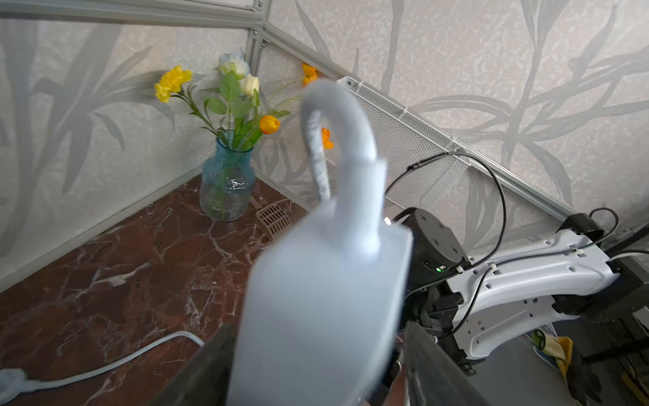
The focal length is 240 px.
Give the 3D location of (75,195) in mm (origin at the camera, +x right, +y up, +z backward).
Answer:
(-465, 14, -434)

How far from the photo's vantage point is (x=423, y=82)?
22.98 inches

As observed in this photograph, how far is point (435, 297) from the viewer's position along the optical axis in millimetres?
270

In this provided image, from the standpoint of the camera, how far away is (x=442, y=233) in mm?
240

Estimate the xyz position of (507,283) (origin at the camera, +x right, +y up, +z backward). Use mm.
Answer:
(218, -90, -286)

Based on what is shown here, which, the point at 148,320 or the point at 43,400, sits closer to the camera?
the point at 43,400

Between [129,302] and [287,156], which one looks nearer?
[129,302]

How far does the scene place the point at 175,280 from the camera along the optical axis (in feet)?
1.57

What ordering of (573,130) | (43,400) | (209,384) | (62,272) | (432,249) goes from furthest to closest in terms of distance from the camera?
(573,130) > (62,272) > (43,400) > (432,249) > (209,384)

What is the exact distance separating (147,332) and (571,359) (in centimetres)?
111.8

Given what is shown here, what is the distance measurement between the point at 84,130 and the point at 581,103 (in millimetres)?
960

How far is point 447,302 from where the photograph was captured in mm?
275

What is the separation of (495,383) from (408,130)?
657mm

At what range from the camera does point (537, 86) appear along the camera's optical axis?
516mm

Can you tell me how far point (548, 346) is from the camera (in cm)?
76.3

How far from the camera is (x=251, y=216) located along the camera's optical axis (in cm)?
66.6

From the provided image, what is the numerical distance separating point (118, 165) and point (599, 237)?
2.633 feet

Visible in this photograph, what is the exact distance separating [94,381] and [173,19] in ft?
1.79

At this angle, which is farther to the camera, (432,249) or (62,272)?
(62,272)

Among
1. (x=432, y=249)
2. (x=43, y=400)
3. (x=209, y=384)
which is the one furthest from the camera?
(x=43, y=400)

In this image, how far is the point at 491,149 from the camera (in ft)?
1.97

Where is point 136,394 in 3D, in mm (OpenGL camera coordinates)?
(-283, -270, -354)

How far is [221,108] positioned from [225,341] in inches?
21.03
